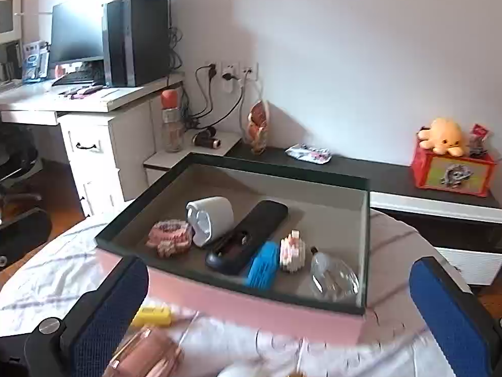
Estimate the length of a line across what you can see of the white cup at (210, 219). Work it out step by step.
Real span ~ 5.3 cm
Edge pixels: (205, 197), (216, 240)
Span in the image = sqrt((216 - 205)**2 + (240 - 197)**2) = 44 px
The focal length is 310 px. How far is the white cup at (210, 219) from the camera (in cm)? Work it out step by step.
Distance from the camera = focal length * real span / span in the image = 310 * 5.3 / 44 = 37.3 cm
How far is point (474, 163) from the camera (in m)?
1.060
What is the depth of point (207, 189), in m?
0.488
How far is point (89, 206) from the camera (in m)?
1.208
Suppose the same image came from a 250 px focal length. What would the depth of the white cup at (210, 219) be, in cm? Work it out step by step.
Distance from the camera = focal length * real span / span in the image = 250 * 5.3 / 44 = 30.1 cm
